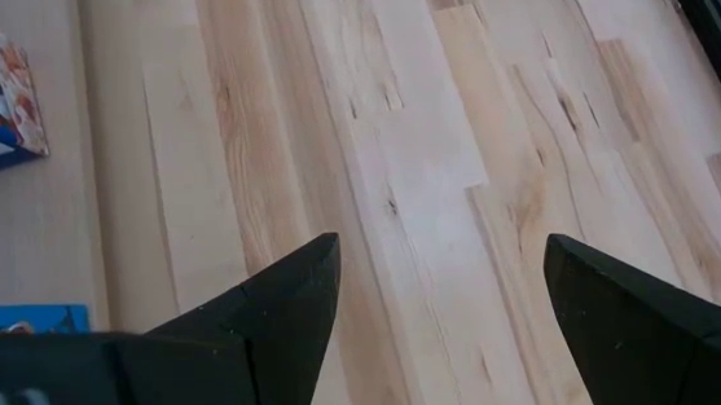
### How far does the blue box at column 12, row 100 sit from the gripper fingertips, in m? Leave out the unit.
0.248

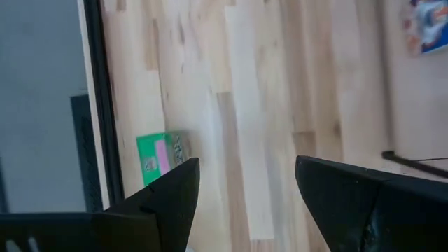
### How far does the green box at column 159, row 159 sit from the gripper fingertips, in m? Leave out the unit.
0.209

